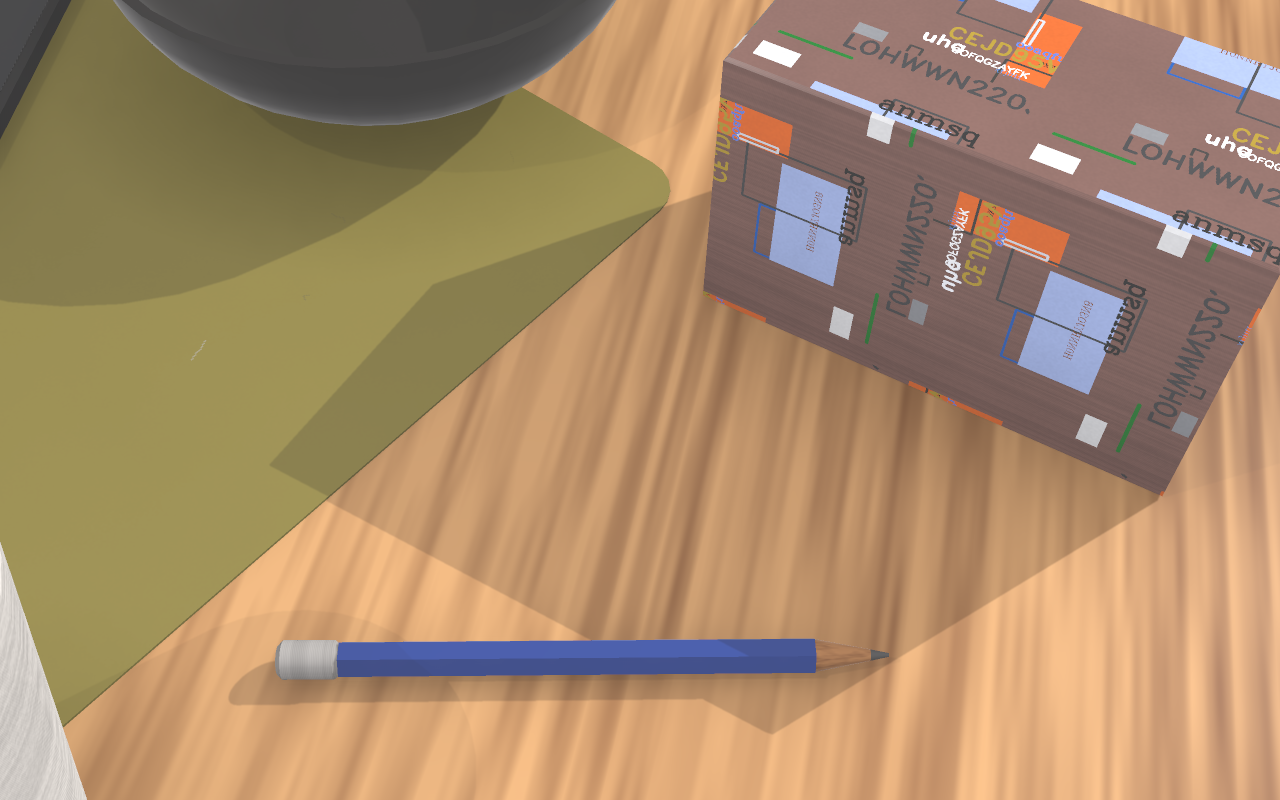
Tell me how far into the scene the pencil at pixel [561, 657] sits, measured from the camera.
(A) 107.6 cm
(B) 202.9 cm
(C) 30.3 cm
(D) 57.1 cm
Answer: (C) 30.3 cm
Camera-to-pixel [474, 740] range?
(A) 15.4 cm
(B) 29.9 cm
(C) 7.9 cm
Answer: (B) 29.9 cm
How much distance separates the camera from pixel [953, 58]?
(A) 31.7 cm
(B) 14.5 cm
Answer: (A) 31.7 cm
